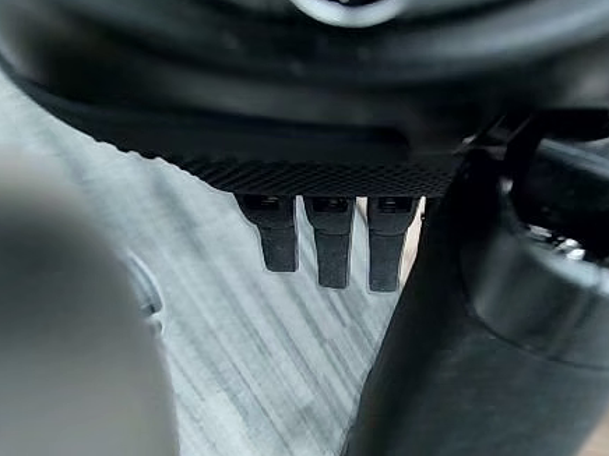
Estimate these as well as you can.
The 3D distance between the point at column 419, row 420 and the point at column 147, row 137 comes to six centimetres.
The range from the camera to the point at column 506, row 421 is six centimetres.
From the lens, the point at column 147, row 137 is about seven centimetres away.
